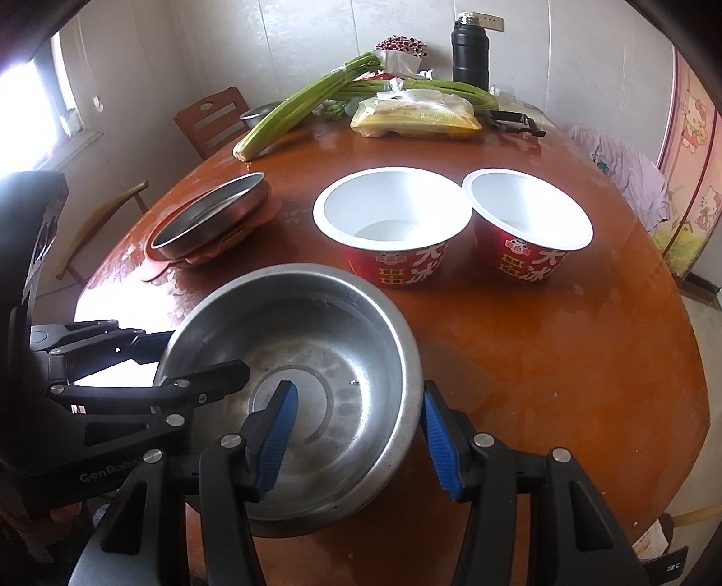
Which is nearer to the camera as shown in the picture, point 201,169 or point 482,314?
point 482,314

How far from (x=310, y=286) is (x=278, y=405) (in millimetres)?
78

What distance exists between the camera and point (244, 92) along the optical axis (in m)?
0.950

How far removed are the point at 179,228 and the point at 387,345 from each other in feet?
0.945

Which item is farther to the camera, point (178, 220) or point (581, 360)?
point (178, 220)

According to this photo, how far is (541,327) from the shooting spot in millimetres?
165

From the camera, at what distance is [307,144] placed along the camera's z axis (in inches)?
16.55

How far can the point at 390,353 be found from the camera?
133 mm

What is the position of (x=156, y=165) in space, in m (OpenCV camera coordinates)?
(-0.932, -0.692, 0.889)

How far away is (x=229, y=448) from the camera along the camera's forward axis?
7.1 cm

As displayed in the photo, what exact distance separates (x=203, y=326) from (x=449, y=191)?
0.640ft

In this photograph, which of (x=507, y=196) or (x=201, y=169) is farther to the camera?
(x=201, y=169)

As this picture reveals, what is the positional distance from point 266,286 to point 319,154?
12.59 inches

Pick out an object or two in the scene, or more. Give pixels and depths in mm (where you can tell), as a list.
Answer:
- yellow food bag (415, 115): 348 mm
- wooden chair (212, 120): 919 mm
- round wooden table (542, 342): 158 mm
- black flask (470, 49)
- steel bowl (316, 342): 168 mm
- orange plate (176, 262): 210 mm

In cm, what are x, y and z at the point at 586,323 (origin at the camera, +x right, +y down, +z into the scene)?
(17.6, 0.7, 16.0)

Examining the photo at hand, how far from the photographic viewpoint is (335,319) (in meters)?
0.162

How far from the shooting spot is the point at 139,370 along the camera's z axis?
0.614 feet

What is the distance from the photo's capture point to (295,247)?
0.244 m
